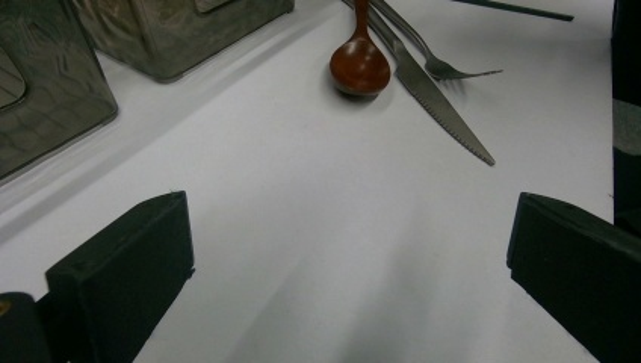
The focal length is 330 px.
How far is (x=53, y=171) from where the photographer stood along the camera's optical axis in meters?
0.162

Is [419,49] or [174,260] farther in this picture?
[419,49]

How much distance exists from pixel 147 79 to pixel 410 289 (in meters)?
0.203

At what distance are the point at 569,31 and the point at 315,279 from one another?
0.357 metres

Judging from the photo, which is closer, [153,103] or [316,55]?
[153,103]

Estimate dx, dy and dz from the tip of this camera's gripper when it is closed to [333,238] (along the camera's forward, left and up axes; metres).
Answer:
(0.040, 0.004, -0.019)

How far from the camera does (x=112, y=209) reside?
15.2 cm

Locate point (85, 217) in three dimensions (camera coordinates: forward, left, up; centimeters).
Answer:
(14.9, 10.7, -1.6)

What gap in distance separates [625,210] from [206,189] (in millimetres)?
226

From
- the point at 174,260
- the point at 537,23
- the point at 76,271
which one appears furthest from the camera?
the point at 537,23

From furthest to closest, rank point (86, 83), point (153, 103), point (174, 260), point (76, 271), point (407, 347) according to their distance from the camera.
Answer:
point (153, 103), point (86, 83), point (407, 347), point (174, 260), point (76, 271)

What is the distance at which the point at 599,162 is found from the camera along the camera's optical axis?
203mm

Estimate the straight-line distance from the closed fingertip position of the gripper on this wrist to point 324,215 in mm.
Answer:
49

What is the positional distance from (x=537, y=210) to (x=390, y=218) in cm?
9.0

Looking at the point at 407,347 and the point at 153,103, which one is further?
the point at 153,103

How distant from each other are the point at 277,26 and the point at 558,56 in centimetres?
24.4

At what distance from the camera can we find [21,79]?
0.142 m

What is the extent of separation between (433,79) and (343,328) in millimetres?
191

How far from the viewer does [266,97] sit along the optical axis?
21.3 centimetres

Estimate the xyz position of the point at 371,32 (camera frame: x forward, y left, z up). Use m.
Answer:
(0.278, -0.043, 0.127)

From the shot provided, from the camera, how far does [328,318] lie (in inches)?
5.17

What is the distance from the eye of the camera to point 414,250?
154 millimetres

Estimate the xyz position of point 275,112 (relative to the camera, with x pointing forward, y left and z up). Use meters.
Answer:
(0.205, 0.028, 0.043)

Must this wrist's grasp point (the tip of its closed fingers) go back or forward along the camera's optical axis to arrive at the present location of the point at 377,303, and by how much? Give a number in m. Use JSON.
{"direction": "forward", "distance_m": 0.023}

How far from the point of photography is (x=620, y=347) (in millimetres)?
61

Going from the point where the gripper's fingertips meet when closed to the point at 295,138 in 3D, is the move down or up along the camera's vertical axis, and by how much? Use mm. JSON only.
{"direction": "up", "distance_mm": 33}

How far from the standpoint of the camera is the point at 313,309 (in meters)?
0.133
